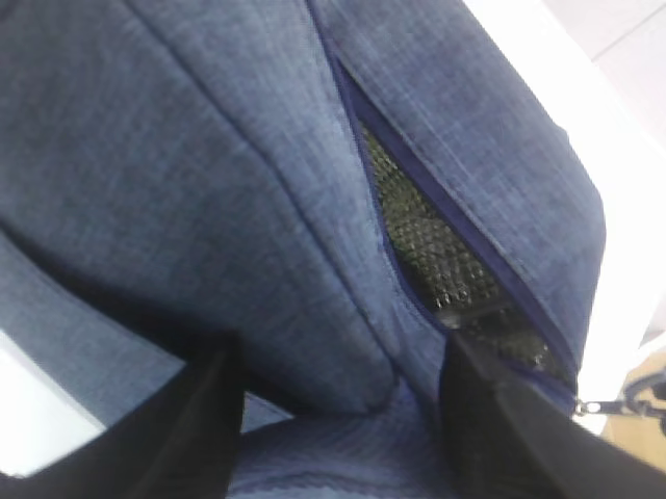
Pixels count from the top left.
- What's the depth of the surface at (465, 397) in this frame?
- roughly 3.9 in
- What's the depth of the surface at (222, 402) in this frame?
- roughly 3.9 in
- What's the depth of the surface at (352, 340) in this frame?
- roughly 4.2 in
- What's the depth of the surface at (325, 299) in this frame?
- roughly 4.0 in
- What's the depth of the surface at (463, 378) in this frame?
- roughly 3.9 in
